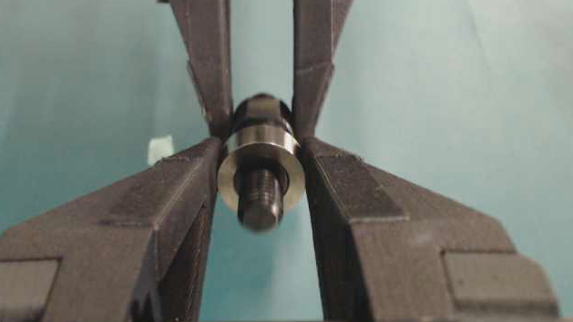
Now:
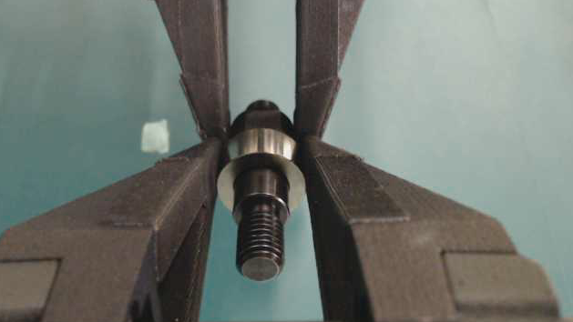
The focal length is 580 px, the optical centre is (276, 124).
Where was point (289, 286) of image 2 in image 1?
[288, 281]
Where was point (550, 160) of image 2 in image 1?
[538, 166]
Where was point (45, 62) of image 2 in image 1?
[55, 73]
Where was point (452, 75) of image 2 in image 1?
[442, 88]
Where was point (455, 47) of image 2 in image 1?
[444, 63]
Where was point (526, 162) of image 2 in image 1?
[515, 168]
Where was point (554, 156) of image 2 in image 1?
[541, 163]
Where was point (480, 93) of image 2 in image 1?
[469, 104]
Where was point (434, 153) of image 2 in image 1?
[426, 159]
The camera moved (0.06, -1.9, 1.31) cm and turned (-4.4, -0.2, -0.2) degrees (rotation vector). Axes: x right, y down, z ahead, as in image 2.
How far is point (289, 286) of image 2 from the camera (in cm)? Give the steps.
In image 1: (288, 281)
Lens distortion: small
Without the rotation = (288, 281) rotated by (4.4, 0.2, 0.2) degrees = (289, 234)
Parallax in y = 234 - 286 = -52 px
Pixels from centre = 234 - 124 = 110 px
Depth = (focal length * move down - pixels from centre * move ahead) / parallax = (580 * (-1.9) - 110 * 1.31) / (-52) = (-1102 - 144.1) / (-52) = -1246.1 / (-52) = 24.0 cm
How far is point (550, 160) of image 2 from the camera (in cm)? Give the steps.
In image 1: (538, 166)
Lens distortion: small
Without the rotation = (538, 166) rotated by (4.4, 0.2, 0.2) degrees = (540, 122)
Parallax in y = 122 - 160 = -38 px
Pixels from centre = 122 - 124 = -2 px
Depth = (focal length * move down - pixels from centre * move ahead) / parallax = (580 * (-1.9) - (-2) * 1.31) / (-38) = (-1102 - (-2.62)) / (-38) = -1099.38 / (-38) = 28.9 cm
